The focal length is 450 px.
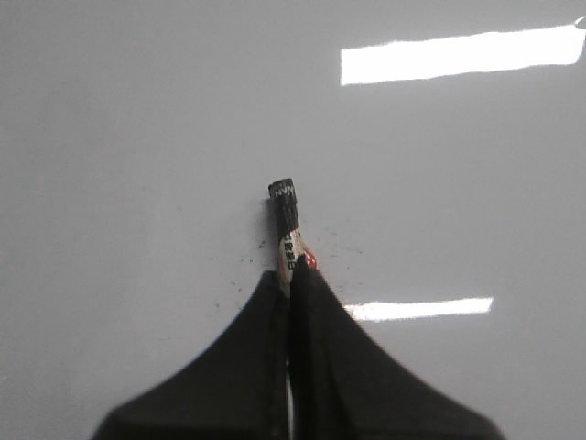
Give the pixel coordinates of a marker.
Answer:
(288, 229)

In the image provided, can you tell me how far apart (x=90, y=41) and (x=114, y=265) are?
207 mm

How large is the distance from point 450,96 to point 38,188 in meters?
0.361

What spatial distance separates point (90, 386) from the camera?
33.9 cm

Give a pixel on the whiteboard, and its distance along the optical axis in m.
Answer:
(137,137), 0.391 m

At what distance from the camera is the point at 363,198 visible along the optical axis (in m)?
0.374

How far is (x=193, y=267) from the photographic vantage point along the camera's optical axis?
36.2 cm

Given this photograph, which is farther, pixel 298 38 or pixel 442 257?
pixel 298 38

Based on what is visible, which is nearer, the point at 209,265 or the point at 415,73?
the point at 209,265

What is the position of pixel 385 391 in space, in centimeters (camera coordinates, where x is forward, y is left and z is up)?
(6.8, -1.4, -2.9)

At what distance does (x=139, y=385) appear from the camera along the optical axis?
0.338 m

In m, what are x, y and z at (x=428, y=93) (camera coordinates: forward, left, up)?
(0.398, -0.118, 0.094)

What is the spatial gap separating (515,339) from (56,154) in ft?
1.314

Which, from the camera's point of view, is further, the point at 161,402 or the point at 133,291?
the point at 133,291

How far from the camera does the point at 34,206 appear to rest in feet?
1.238

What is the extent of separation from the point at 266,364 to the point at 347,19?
39.5cm

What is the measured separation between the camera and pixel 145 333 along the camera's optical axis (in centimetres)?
34.9

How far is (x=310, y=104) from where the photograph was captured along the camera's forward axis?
397mm

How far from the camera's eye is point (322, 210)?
0.372 meters
